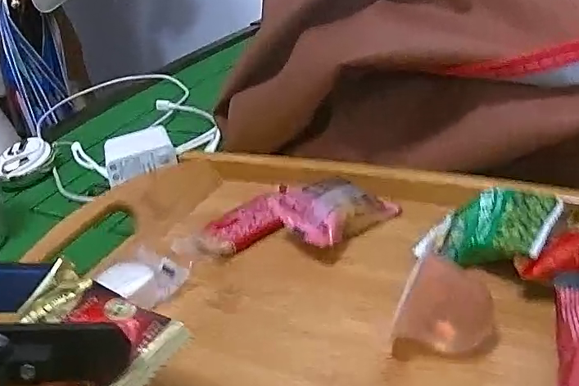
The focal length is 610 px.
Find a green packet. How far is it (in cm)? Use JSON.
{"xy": [506, 223], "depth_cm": 28.4}
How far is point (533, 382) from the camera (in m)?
0.241
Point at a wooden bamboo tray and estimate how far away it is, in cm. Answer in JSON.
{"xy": [287, 323], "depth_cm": 28.9}
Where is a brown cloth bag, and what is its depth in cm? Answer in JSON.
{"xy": [497, 64], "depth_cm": 31.6}
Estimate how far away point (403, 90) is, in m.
0.357
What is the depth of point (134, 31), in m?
1.077
